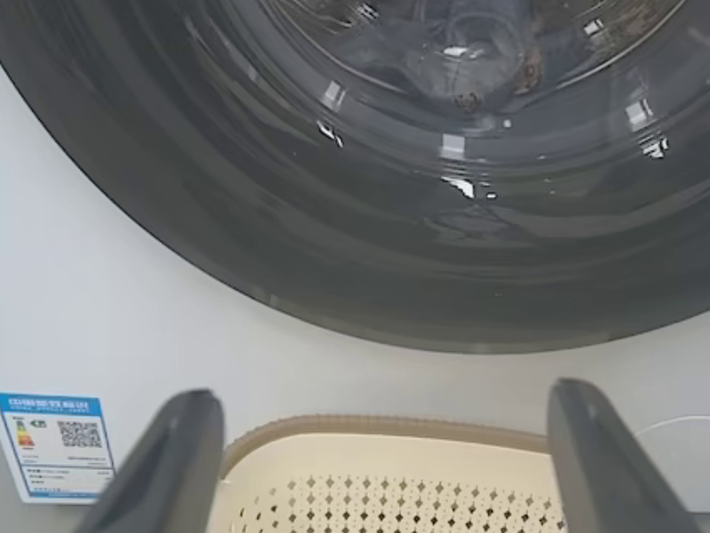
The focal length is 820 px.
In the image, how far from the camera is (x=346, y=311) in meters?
0.447

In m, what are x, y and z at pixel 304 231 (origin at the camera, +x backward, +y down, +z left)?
(-0.422, -0.017, 0.024)

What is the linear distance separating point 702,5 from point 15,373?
45.1cm

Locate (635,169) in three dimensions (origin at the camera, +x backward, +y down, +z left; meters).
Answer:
(-0.410, -0.049, -0.143)

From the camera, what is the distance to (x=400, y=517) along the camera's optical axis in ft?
1.862

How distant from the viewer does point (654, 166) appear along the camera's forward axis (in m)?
0.407

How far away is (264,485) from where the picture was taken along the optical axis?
53.5cm

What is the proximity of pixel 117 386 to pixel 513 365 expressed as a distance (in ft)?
0.827

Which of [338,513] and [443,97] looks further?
[338,513]

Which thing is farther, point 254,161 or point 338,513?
point 338,513

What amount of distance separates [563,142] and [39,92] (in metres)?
0.255

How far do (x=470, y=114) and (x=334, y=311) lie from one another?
0.130 meters

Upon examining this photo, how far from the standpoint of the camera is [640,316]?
1.425 ft

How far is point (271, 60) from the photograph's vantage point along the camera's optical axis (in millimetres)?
402

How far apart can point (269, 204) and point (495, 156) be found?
120 mm

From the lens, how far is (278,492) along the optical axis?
54.2 cm

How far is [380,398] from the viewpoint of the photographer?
1.766 feet

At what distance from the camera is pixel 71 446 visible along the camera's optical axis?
57.3cm

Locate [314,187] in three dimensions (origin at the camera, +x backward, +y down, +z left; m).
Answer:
(-0.413, -0.039, 0.018)

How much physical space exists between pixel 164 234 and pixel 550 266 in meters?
0.196

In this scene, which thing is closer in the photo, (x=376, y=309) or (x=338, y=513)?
(x=376, y=309)
